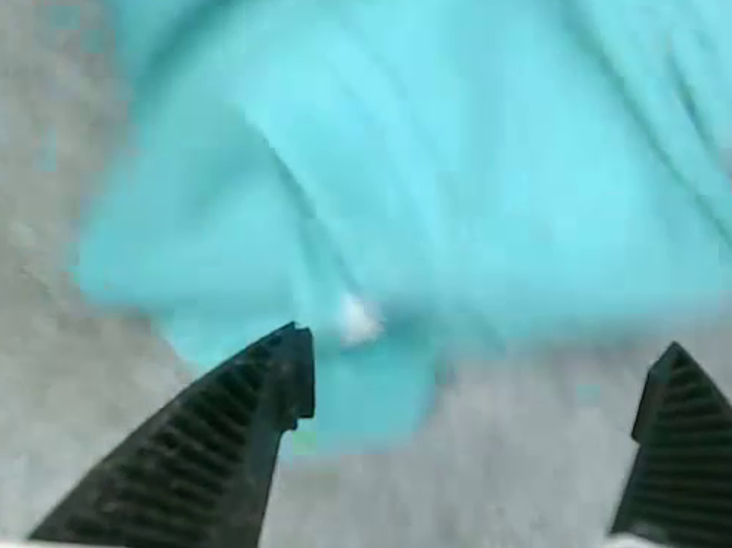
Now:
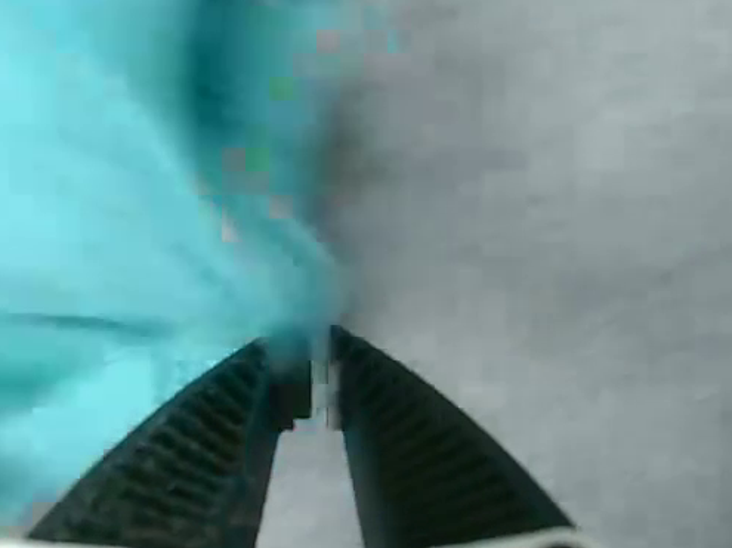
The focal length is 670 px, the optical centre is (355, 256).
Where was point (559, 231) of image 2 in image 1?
out of view
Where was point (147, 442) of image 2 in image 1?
on the gripper
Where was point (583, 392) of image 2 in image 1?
out of view
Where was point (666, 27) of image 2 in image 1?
out of view
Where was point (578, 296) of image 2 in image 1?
out of view
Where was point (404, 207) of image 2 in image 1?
out of view
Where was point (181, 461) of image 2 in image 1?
on the gripper
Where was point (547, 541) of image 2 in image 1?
on the gripper
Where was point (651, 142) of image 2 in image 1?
out of view
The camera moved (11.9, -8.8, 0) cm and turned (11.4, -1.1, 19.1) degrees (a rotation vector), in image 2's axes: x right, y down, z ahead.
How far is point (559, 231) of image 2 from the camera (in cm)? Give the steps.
Match in image 1: out of view, so can't triangulate
Depth ≈ 18.4 cm
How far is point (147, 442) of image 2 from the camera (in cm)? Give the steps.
Match in image 1: it moves with the camera, so can't triangulate
Depth ≈ 9.6 cm
